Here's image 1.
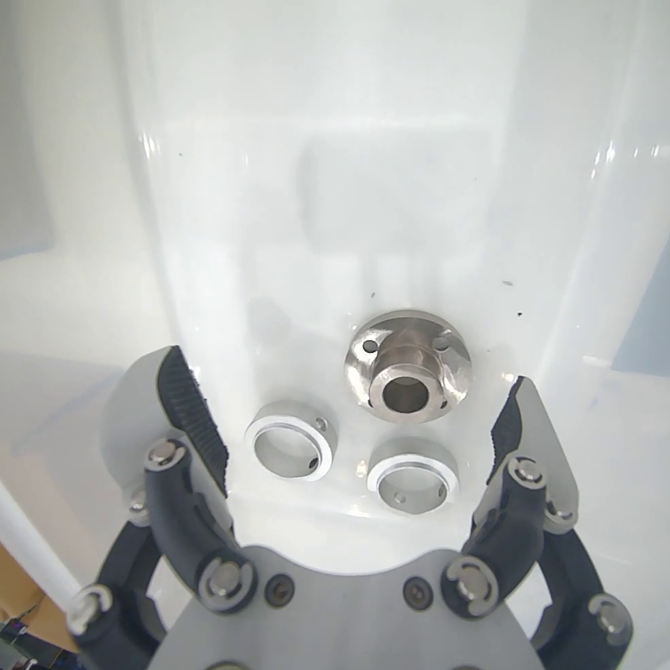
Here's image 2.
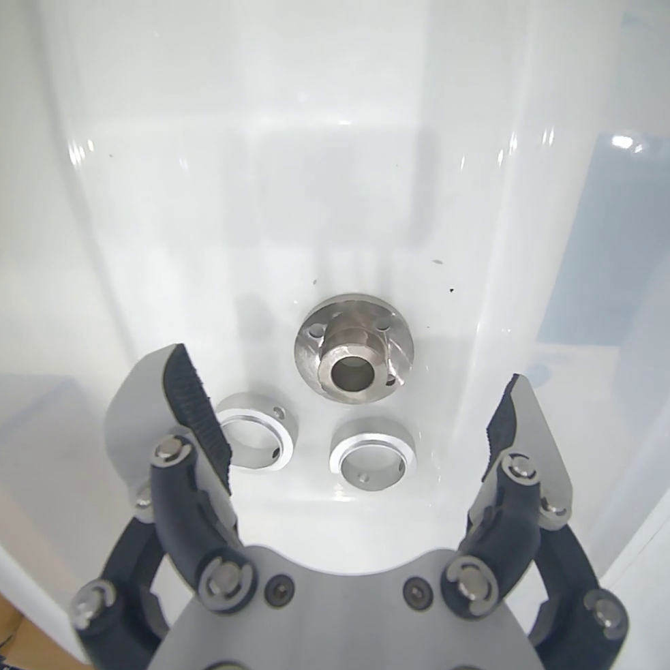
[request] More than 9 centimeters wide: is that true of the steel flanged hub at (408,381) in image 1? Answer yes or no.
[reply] No.
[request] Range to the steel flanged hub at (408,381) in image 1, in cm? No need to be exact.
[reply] The depth is 13 centimeters.
